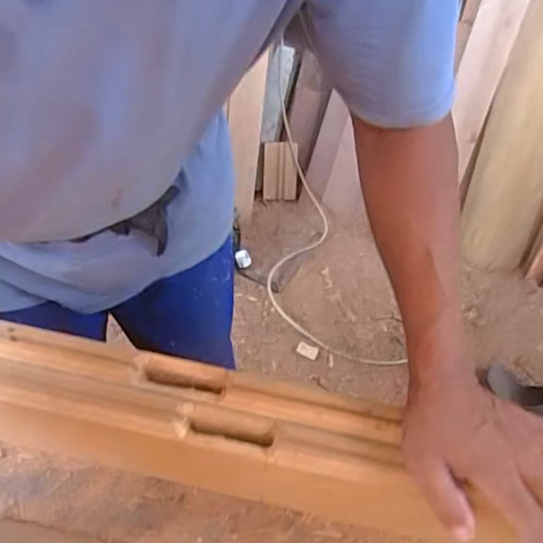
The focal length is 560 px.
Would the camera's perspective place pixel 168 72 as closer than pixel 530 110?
Yes

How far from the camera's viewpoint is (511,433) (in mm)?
430

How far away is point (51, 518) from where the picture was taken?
0.501 metres

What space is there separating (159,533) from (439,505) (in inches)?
9.80

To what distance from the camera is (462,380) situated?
438mm

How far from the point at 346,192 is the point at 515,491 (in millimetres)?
1372

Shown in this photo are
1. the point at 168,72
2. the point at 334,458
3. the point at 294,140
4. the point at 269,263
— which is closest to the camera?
the point at 168,72

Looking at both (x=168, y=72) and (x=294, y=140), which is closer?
(x=168, y=72)

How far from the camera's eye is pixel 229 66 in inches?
14.45

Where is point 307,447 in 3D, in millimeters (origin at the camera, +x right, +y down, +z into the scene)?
(29, 142, 449)

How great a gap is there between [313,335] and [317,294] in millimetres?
131

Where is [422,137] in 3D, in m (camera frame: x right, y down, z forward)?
(0.120, -0.106, 0.444)

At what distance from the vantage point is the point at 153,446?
0.461 meters

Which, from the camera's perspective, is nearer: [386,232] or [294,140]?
[386,232]

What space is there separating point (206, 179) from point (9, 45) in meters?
0.376

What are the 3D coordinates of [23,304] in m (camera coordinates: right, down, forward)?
(-0.275, 0.036, 0.618)

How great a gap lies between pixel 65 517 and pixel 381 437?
293 millimetres

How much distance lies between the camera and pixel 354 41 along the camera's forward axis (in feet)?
1.168

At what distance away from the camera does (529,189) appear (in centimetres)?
153.5

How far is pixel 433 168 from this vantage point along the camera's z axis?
446 mm

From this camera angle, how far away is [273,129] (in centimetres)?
174.9

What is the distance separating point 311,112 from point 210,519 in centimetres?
142.3

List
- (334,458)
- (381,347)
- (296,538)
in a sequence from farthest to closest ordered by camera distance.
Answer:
1. (381,347)
2. (296,538)
3. (334,458)
